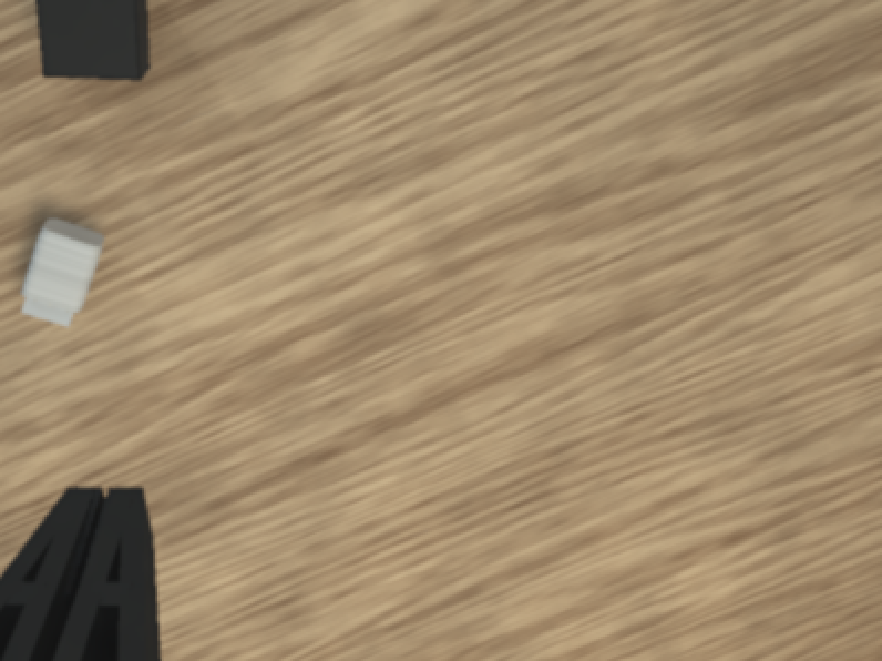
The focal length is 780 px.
Q1. Lateral offset direction of the plug at 60,271 relative to the TCP: left or right?
A1. Left

Q2. how far forward along the tool axis is the cube at 91,25 relative to the finger tips
(Unit: meters)
A2. Around 0.202 m

Q3. Is the cube at 91,25 positioned to the left or right of the gripper in this frame?
A3. Left

Q4. Are the gripper fingertips closer than 0.7 m to pixel 231,653?
A4. Yes

